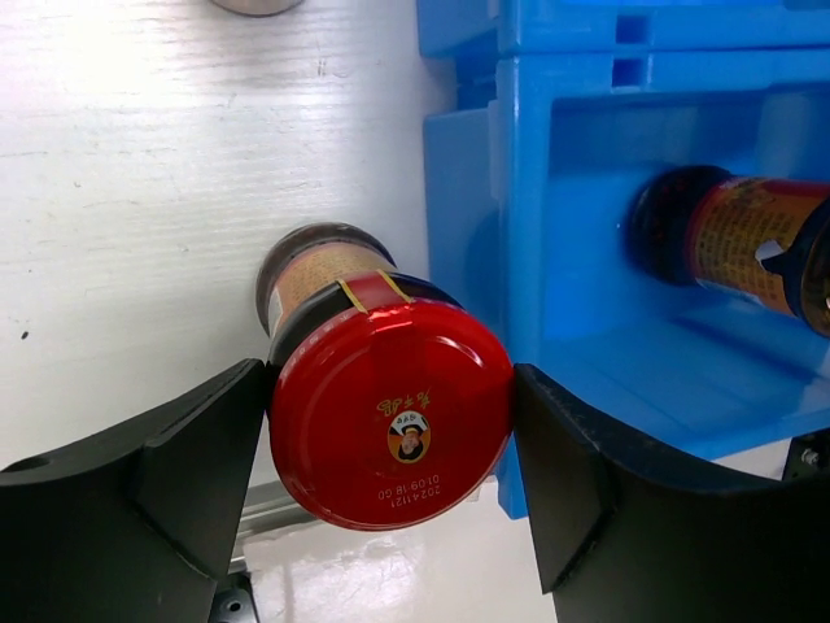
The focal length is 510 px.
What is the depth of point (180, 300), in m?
0.233
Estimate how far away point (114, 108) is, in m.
0.201
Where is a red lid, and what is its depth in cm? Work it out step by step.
Position in the image: (391, 409)
Edges: (319, 516), (462, 311)
Size in pixels = √((462 − 319)² + (516 − 311)²) = 250 px
Real size ≈ 6.4 cm
Distance from the camera = focal length × real size / size in pixels = 510 × 6.4 / 250 = 13.1 cm
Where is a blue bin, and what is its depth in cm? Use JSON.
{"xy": [537, 171], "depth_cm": 14.2}
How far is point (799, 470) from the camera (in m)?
0.410
